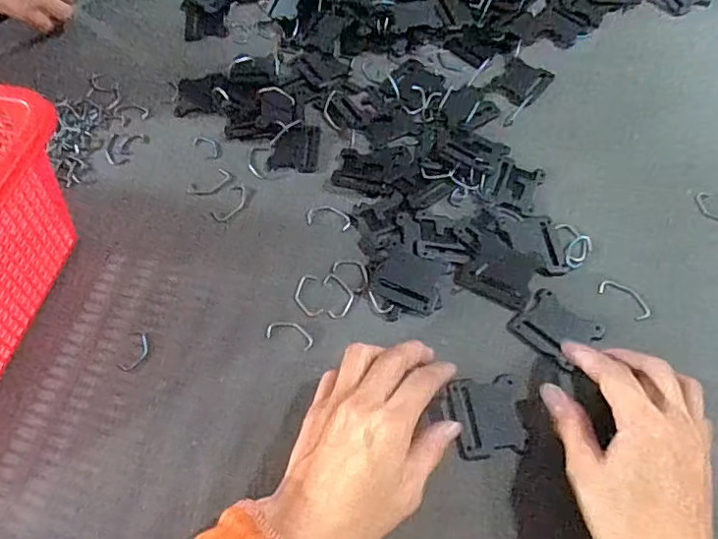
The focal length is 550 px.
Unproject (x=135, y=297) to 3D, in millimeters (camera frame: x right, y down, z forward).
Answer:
(-171, 21, 405)

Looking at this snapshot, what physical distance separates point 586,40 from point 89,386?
544 millimetres

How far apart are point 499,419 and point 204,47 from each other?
464mm

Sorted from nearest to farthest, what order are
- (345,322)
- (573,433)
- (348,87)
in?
1. (573,433)
2. (345,322)
3. (348,87)

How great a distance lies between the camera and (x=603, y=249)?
16.93 inches

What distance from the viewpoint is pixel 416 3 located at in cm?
55.6

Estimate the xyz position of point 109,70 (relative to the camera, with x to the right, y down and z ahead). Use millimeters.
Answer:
(-261, -208, 553)

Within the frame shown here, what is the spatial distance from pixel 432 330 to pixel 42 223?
0.288 meters

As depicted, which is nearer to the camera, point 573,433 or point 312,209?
point 573,433

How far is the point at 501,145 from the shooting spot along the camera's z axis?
0.477m

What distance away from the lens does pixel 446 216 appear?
0.436 m

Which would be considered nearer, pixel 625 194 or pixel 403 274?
pixel 403 274

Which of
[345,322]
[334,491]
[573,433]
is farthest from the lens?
[345,322]

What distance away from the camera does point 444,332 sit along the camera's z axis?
1.284 ft

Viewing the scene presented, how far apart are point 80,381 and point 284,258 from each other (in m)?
0.171

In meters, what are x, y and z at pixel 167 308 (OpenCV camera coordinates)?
(-0.144, 0.029, 0.400)

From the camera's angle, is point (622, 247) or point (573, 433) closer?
point (573, 433)

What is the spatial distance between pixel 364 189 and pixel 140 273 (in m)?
0.193

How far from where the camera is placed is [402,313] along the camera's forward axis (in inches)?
15.68

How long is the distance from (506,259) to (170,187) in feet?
0.935

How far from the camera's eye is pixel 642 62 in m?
0.545

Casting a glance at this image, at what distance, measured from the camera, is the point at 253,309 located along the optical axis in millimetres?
399

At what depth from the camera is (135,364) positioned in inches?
14.94
